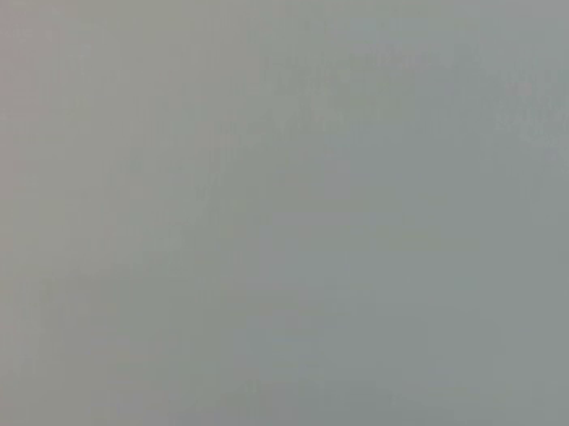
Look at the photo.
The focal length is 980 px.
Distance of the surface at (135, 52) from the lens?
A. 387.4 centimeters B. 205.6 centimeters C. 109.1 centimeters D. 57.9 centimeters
D. 57.9 centimeters
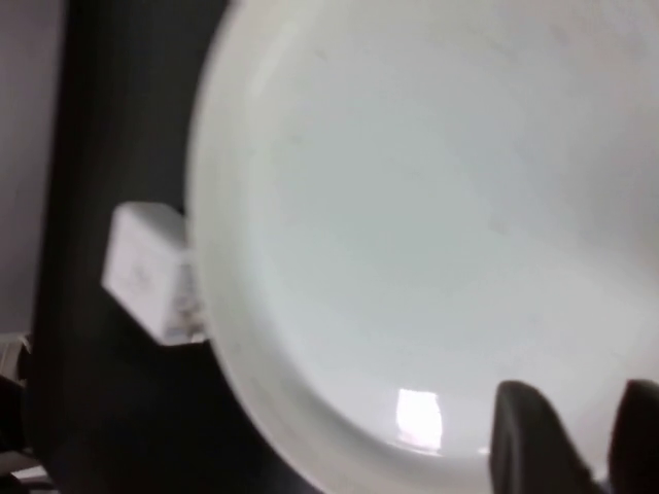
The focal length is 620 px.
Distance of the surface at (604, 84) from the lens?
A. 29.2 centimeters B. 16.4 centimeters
B. 16.4 centimeters
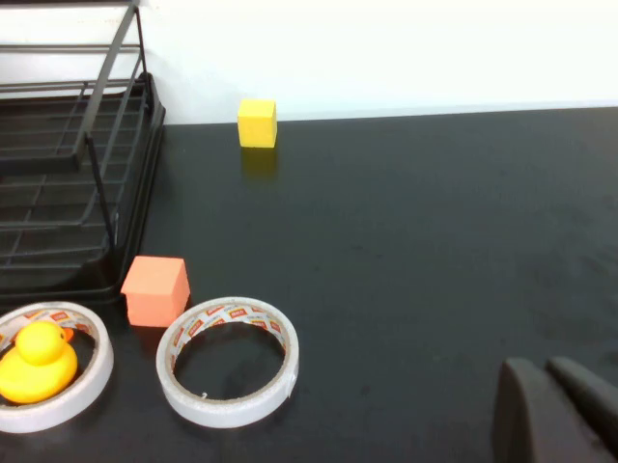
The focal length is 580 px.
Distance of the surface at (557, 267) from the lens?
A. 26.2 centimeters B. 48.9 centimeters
B. 48.9 centimeters
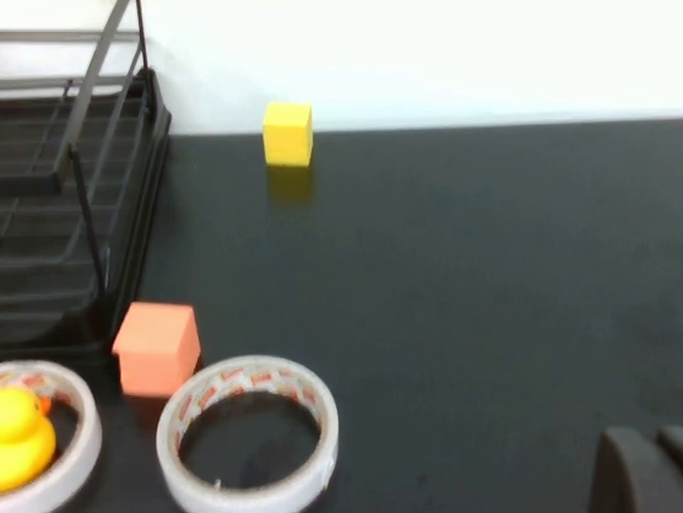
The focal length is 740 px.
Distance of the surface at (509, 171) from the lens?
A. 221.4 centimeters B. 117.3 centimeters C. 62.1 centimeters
C. 62.1 centimeters
